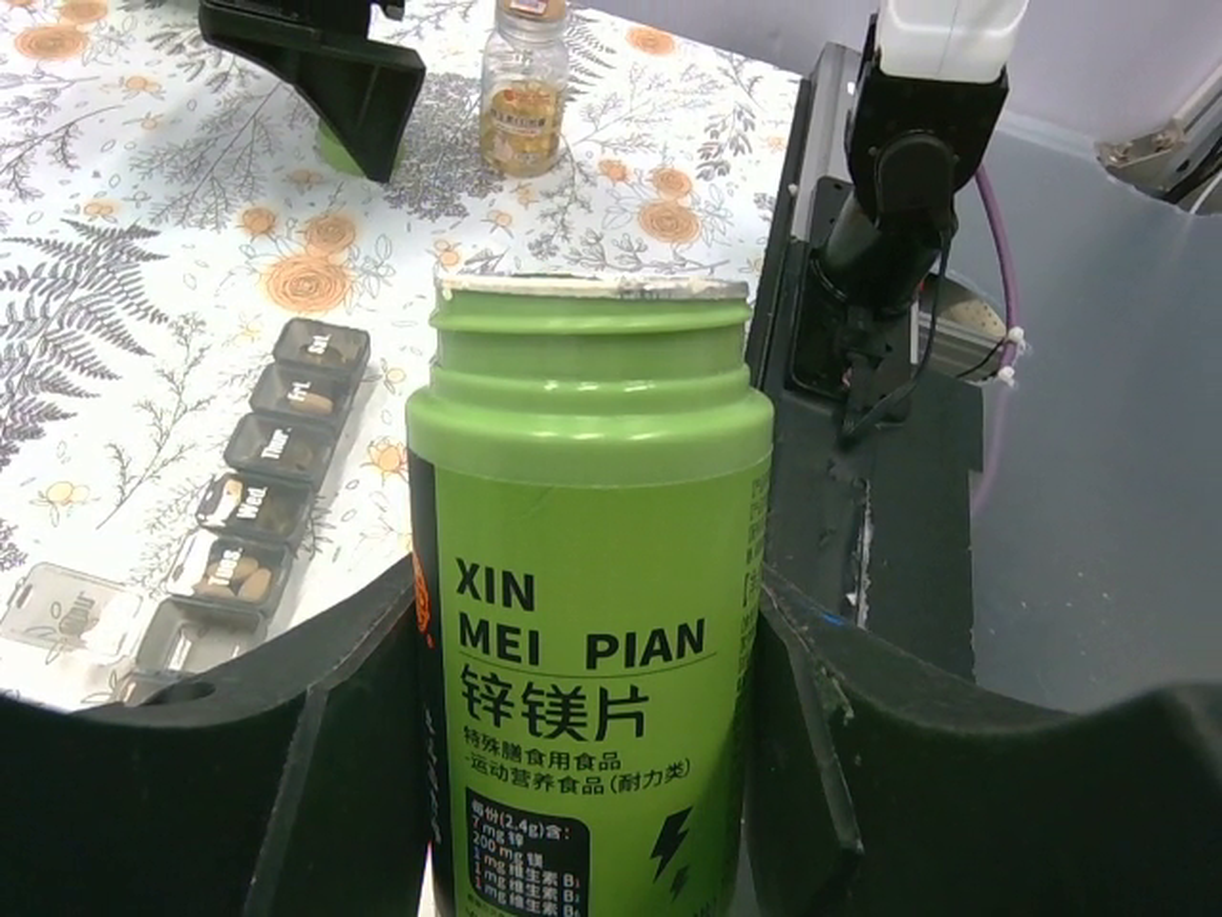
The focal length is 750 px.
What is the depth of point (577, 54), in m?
0.560
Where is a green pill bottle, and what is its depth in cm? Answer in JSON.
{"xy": [592, 425], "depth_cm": 8.1}
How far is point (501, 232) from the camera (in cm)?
44.1
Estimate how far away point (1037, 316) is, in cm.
48.7
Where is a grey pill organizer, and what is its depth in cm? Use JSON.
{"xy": [226, 581], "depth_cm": 28.1}
